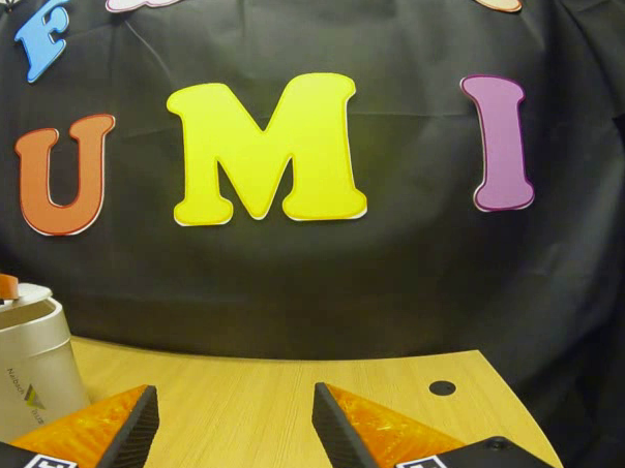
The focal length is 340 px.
Find the distance between the bin located at (3, 370) and the camera.
212 mm

Compute the depth of pixel (72, 398) in camera coordinates.
287 mm

Say whether pixel (246, 156) is located less than 1000 mm from the camera that shot this. (yes/no)
yes

Range to pixel (155, 169)?
581 mm

